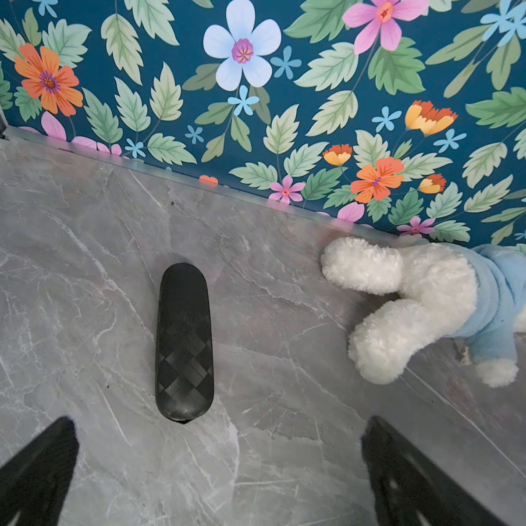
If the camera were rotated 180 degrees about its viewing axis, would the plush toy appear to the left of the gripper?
yes
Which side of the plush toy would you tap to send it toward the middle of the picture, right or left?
right
